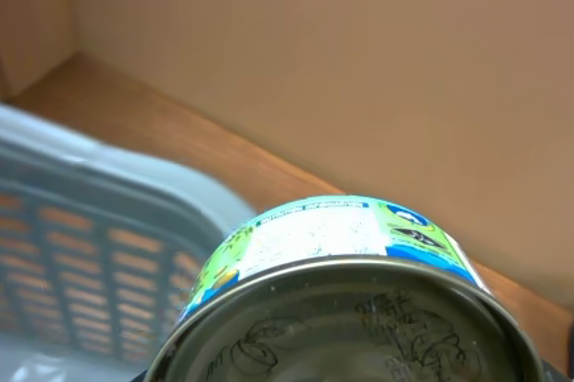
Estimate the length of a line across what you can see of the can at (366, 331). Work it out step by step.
Real span ≈ 5.8 cm
Edges: (173, 331), (520, 331)
Span in the image = 520 - 173 = 347 px
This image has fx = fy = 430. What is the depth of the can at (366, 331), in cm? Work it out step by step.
Distance from the camera = focal length × real span / span in the image = 430 × 5.8 / 347 = 7.2 cm
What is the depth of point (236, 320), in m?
0.070
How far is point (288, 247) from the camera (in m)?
0.072
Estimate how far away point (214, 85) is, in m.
0.546
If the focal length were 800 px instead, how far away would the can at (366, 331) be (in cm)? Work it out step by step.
Distance from the camera = focal length × real span / span in the image = 800 × 5.8 / 347 = 13.4 cm
